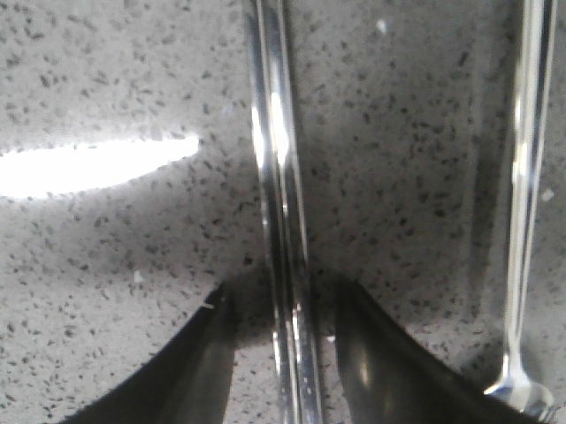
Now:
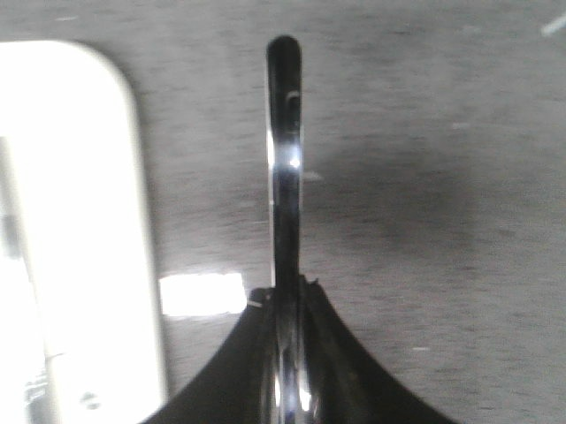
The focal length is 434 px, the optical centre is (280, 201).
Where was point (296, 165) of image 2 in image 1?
moved
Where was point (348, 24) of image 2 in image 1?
out of view
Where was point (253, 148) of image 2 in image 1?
out of view
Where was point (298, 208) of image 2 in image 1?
moved
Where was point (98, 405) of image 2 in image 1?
out of view
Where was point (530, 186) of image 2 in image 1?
out of view
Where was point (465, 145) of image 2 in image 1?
out of view
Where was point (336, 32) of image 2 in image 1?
out of view
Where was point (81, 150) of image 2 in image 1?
out of view
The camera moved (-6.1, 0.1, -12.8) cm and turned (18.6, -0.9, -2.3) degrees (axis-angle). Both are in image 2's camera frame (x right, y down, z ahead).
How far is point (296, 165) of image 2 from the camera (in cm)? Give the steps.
Same point in image 1: it moved, so can't triangulate
Depth ~ 10.2 cm
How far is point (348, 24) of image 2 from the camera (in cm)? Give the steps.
Same point in image 1: out of view, so can't triangulate
Depth ~ 22.9 cm
